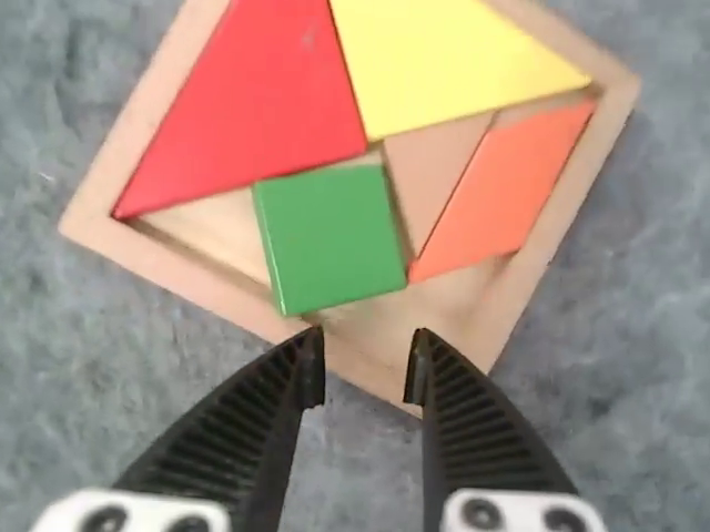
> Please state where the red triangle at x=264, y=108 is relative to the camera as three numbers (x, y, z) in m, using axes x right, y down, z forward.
(-0.023, -0.042, 0.138)
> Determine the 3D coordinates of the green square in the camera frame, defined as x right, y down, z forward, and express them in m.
(-0.006, -0.010, 0.138)
